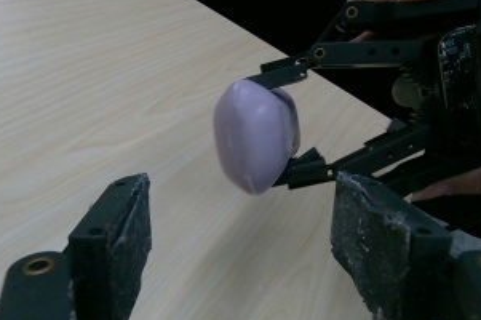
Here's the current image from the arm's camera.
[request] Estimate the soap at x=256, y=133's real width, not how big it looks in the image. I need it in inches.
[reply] 1.7 in.
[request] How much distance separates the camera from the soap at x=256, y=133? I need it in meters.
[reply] 0.157 m.
